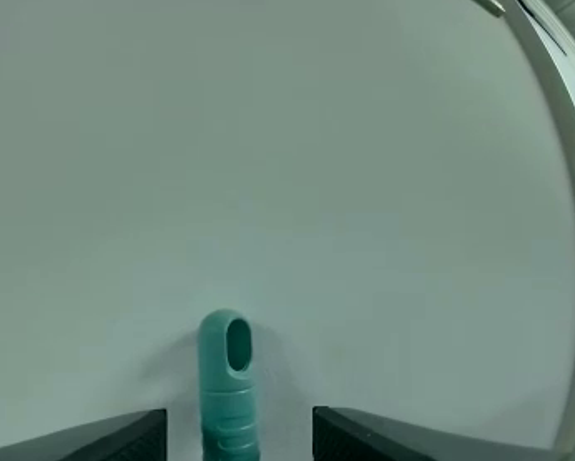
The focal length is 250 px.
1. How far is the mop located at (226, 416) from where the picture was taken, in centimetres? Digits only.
7.1
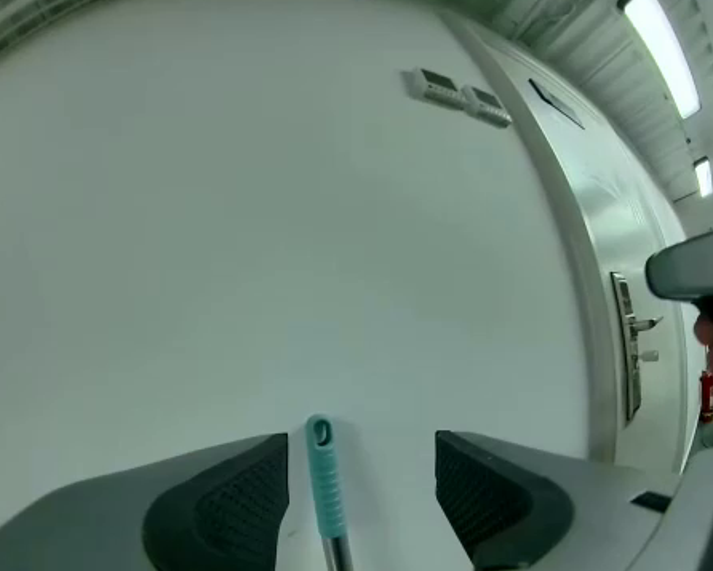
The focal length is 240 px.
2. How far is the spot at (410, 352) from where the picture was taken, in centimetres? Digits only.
21.8
